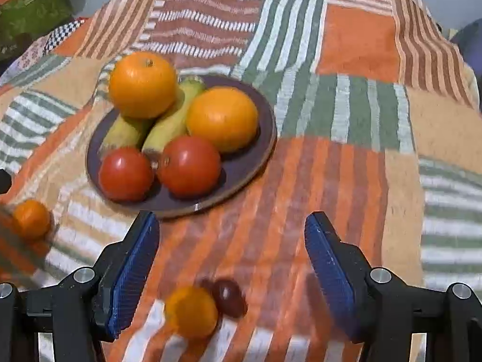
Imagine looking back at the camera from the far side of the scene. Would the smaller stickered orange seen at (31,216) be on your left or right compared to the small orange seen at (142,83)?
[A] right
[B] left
[A]

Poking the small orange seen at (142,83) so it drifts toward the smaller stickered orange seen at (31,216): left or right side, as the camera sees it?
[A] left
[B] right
[B]

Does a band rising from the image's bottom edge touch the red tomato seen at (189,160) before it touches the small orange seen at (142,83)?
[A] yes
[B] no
[A]

